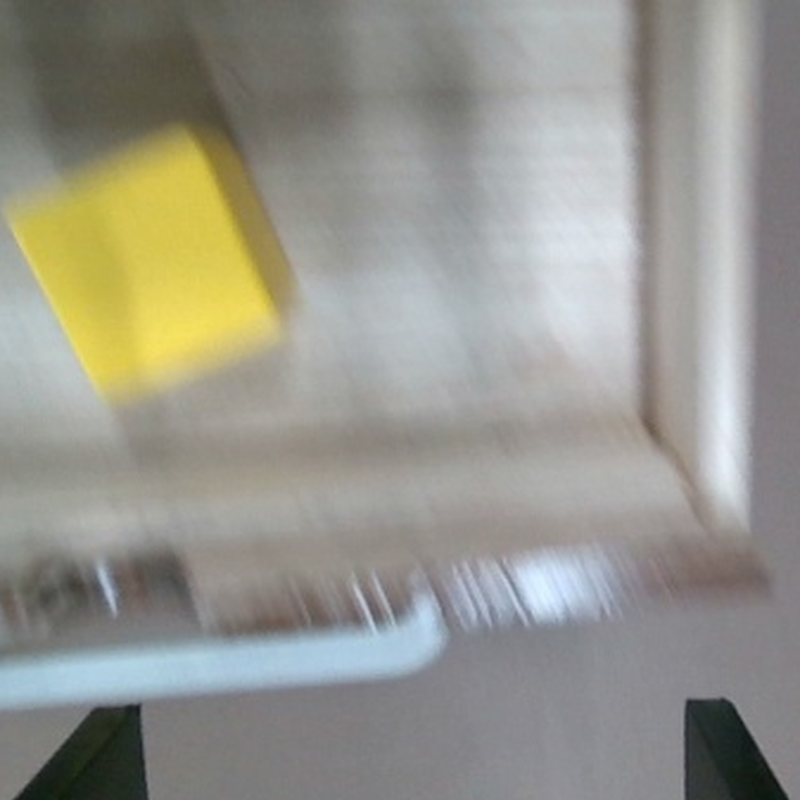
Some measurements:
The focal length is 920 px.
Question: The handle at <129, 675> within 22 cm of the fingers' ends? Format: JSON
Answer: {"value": true}

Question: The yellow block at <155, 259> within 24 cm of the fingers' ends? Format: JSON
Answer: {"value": true}

